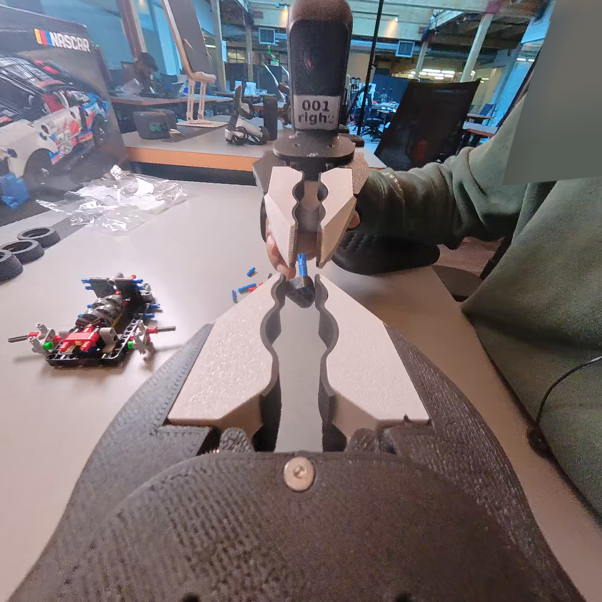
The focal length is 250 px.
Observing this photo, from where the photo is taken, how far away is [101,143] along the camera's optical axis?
0.520m

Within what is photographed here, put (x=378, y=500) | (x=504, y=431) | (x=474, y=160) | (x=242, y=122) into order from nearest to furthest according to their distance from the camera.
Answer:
(x=378, y=500) → (x=504, y=431) → (x=474, y=160) → (x=242, y=122)

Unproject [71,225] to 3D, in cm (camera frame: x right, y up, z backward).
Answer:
(-37.7, 12.4, -41.6)

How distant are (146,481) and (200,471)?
0.041ft

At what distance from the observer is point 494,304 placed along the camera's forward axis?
25.5 centimetres

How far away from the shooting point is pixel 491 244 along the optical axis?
2249 millimetres

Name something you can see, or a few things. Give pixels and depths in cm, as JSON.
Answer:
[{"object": "half-built chassis", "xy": [97, 322], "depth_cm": 22.1}, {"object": "blue pin", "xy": [301, 264], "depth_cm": 14.3}, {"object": "counter", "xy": [195, 234], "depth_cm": 42.4}, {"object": "small black connector", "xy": [299, 293], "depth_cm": 14.0}]

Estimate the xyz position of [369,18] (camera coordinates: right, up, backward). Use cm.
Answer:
(125.4, 518.5, -464.3)

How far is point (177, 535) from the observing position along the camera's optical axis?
0.138ft

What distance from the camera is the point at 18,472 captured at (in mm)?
158

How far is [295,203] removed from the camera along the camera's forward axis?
0.576 ft

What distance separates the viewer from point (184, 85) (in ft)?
11.272

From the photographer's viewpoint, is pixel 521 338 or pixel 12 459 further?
pixel 521 338

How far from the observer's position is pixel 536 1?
4270 mm

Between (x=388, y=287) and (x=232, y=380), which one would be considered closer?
(x=232, y=380)

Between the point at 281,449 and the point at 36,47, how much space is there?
675 millimetres

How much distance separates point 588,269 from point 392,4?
718.5cm

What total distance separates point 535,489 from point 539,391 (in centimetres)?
6.7
